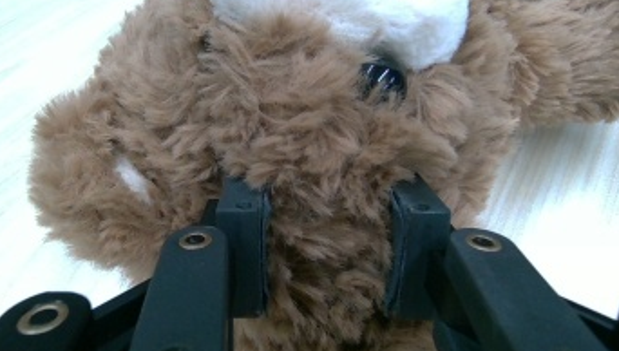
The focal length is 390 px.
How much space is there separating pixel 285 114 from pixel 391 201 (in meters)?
0.03

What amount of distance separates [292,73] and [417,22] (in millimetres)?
30

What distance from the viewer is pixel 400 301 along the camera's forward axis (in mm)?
84

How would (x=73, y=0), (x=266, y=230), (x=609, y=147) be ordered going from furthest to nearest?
(x=73, y=0), (x=609, y=147), (x=266, y=230)

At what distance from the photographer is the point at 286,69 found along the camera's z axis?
0.283ft

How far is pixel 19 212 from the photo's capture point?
172mm

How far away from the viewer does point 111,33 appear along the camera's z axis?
23.5 cm

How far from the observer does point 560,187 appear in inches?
6.83

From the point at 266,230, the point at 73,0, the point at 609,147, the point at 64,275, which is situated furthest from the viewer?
the point at 73,0

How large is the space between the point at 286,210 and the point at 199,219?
21 millimetres

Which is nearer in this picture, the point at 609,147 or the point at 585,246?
the point at 585,246

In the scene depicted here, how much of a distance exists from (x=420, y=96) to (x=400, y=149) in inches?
0.55

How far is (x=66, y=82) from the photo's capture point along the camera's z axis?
214mm

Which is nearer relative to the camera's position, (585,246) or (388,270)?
(388,270)

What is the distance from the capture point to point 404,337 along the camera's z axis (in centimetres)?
9.3

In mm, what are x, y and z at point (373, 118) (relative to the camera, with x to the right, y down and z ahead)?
(14, -13, 88)

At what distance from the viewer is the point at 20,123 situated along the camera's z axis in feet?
0.65

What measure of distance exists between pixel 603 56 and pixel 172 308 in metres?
0.15

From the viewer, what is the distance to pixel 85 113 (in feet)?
0.31

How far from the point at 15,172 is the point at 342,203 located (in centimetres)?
17.9

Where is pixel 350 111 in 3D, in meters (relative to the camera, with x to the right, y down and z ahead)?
(0.009, -0.014, 0.087)

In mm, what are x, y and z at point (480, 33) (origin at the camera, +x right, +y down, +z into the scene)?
(44, -37, 102)
